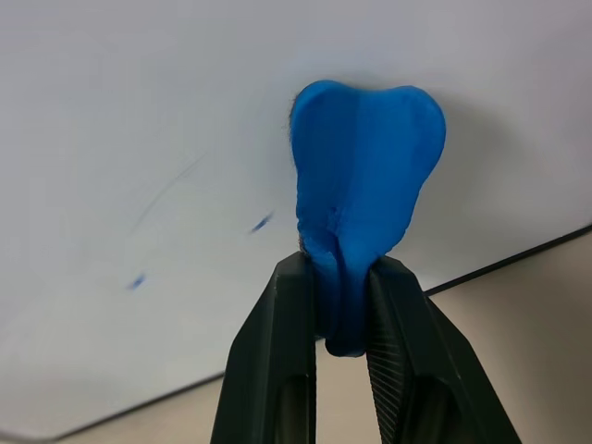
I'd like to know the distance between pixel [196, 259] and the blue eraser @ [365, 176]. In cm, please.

Close to 6.9 centimetres.

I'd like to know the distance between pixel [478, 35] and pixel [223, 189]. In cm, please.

Close to 7.7 centimetres.

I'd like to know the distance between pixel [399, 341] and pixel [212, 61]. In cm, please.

Close to 7.3 centimetres.

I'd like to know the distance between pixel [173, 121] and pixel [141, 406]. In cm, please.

Close to 17.6 centimetres.

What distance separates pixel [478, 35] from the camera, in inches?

Estimated at 3.4 inches.

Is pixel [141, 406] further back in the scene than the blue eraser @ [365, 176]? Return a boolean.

True

